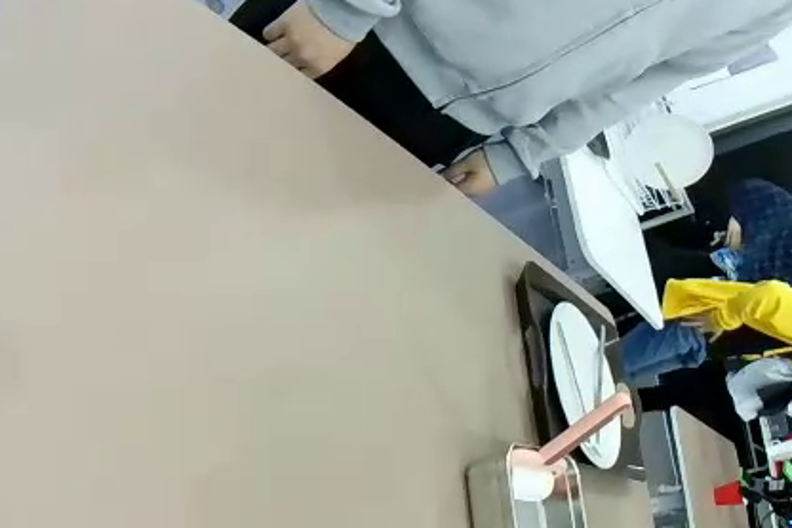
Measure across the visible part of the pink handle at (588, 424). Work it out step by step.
Real span: about 12.1 cm
Endpoints: (540, 461), (629, 395)
Apparent span = sqrt((629 - 540)^2 + (461 - 395)^2) = 111 px
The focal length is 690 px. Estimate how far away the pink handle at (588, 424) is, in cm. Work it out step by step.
Depth = focal length * real span / apparent span = 690 * 12.1 / 111 = 75.2 cm
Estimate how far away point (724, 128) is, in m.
4.82
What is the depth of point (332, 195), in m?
0.62
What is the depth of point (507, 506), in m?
0.64
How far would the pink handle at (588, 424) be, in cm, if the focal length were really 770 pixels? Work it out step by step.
Depth = focal length * real span / apparent span = 770 * 12.1 / 111 = 83.9 cm
